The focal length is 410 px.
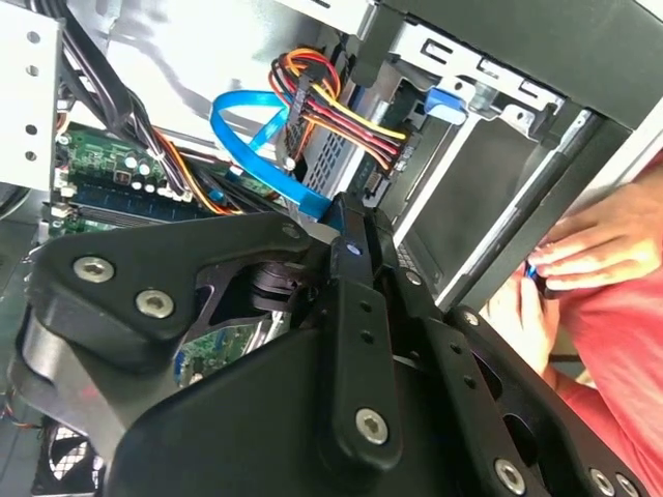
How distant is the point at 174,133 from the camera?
309 mm

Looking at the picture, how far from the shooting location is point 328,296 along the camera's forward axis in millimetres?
97

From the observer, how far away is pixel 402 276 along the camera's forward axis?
0.13m

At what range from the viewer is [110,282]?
7.1 cm

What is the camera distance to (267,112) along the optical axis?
12.30 inches

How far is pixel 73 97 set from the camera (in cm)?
24.2

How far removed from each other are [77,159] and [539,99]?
294 millimetres

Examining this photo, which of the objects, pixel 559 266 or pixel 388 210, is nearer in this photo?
pixel 388 210

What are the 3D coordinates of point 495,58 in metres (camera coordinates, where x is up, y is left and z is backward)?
(0.067, -0.059, -0.146)

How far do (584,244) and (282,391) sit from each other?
444mm

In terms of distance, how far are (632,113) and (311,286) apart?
0.527ft

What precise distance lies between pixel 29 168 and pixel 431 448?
0.16 meters

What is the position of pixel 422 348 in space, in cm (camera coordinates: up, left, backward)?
(-2.5, -2.2, -9.8)

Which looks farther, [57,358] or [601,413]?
[601,413]

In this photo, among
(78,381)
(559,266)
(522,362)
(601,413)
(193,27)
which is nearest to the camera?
(78,381)

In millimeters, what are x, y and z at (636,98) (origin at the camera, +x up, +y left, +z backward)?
(61, -128, -169)

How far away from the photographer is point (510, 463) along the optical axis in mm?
69

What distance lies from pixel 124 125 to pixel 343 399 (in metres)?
0.21

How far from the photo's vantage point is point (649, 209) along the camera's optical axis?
42.7 cm

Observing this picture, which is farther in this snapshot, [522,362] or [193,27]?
[193,27]

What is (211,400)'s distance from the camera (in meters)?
0.07

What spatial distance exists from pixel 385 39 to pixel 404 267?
7.7 centimetres

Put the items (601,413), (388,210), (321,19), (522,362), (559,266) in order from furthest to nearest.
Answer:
(601,413) > (559,266) > (388,210) > (321,19) > (522,362)
